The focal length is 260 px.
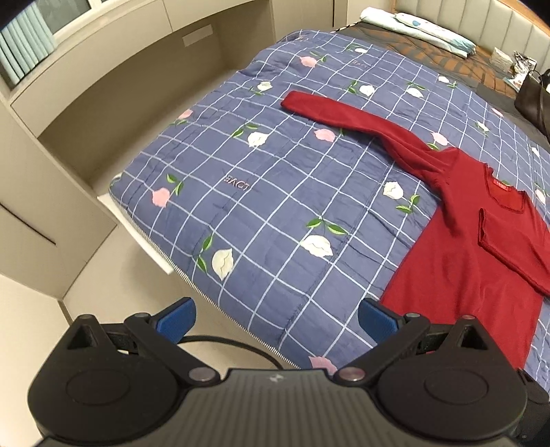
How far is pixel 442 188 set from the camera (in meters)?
0.44

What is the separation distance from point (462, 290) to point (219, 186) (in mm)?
505

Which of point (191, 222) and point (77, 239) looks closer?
point (191, 222)

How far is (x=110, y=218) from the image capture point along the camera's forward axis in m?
1.09

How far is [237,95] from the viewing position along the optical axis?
639mm

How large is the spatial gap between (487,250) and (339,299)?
1.125 ft

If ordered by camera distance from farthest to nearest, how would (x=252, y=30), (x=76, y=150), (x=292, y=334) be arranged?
(x=252, y=30)
(x=76, y=150)
(x=292, y=334)

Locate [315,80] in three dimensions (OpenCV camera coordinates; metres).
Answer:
(0.117, -0.475, 0.655)

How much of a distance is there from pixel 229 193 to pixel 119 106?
1.36 meters

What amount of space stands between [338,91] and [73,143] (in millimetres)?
1449

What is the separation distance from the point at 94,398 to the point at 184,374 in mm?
26

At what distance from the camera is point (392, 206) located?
0.46 meters

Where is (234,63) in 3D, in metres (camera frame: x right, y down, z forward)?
(-0.328, -1.369, 1.634)

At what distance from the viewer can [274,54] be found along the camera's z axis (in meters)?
0.67

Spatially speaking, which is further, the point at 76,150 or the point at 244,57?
the point at 244,57

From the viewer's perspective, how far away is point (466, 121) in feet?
1.80

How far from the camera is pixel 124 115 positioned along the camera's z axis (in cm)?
128.2

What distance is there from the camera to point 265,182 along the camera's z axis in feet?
1.62

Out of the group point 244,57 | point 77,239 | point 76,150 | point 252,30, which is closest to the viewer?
point 77,239

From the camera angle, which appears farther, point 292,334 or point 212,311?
point 212,311

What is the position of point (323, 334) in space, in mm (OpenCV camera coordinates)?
(73, 150, 379)

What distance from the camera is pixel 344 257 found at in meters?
0.43

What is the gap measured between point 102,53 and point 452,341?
114.3cm
